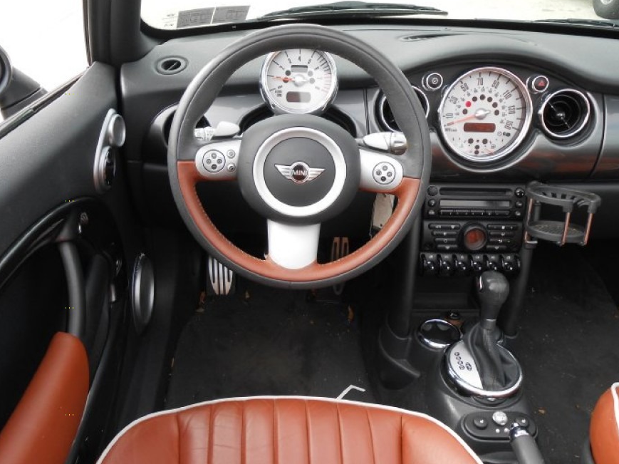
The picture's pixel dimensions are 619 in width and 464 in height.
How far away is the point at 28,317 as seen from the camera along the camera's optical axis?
4.04 ft

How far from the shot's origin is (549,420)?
2.08 metres

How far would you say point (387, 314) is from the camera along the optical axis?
83.1 inches

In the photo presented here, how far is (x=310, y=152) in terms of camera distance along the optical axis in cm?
126

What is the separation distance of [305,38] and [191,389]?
4.63 feet

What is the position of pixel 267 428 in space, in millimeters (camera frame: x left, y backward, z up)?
(94, -1307, -438)

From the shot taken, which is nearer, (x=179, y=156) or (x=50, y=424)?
(x=50, y=424)

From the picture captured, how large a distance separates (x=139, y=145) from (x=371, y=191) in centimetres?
78

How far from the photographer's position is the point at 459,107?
1.74 meters

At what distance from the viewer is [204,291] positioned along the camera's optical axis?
2.51 m

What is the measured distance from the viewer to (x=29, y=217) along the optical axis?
1101 millimetres

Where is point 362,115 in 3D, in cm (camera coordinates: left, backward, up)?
(-16, -171, 34)

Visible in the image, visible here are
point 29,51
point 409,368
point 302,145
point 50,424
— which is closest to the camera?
point 50,424

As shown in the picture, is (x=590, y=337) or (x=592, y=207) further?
(x=590, y=337)

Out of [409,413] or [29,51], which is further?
[29,51]

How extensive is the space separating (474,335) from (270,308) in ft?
3.12

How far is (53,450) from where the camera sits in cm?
107

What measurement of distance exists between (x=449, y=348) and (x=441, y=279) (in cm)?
24

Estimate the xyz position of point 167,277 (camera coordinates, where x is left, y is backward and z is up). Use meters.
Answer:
(0.51, -2.06, -0.16)

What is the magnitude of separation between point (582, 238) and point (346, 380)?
980 mm

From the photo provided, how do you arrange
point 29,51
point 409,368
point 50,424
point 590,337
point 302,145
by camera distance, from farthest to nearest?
point 590,337
point 409,368
point 29,51
point 302,145
point 50,424

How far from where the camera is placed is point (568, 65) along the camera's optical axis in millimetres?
1694

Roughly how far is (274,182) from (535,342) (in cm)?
165
